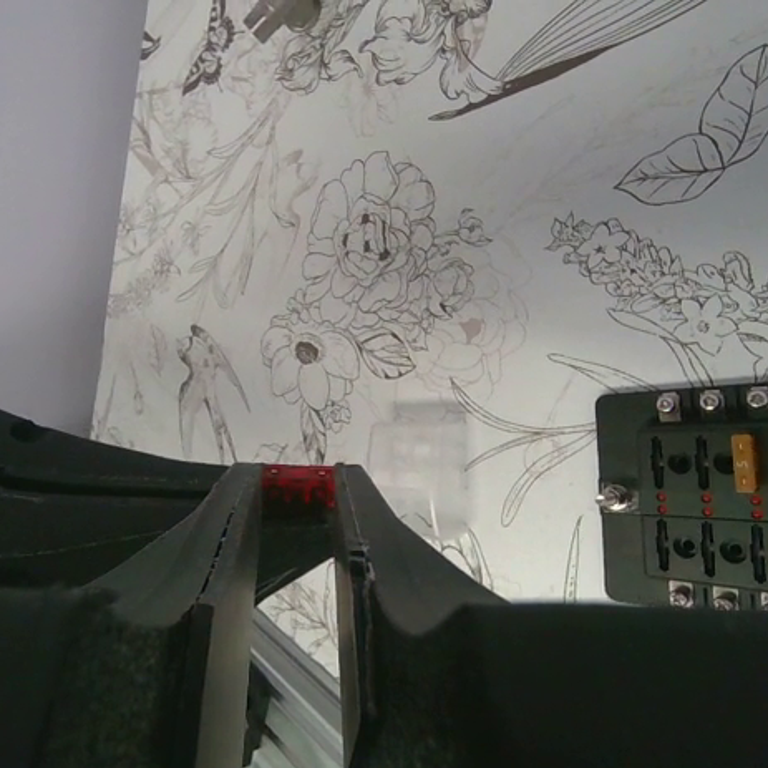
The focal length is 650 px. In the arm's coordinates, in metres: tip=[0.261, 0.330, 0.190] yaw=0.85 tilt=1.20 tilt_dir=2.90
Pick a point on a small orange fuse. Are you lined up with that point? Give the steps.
Small orange fuse: pixel (742, 443)
Spot straight below the gripper: (303, 480)
Error right in the image ≈ 0.047 m
Error up in the image ≈ 0.010 m
Image right, in the arm's axes = (cos(yaw), sin(yaw)) = (cos(0.85), sin(0.85)) = (0.660, 0.751)
Image up, in the arm's axes = (-sin(yaw), cos(yaw)) = (-0.751, 0.660)
Move = error right × image right + error up × image up = 0.047 × (0.660, 0.751) + 0.010 × (-0.751, 0.660) = (0.024, 0.042) m
New position = tip + move = (0.261, 0.330) + (0.024, 0.042) = (0.285, 0.372) m
Distance to move = √(0.024² + 0.042²) = 0.048 m
Lined up (within 0.02 m)? 0.048 ≥ 0.02, so no
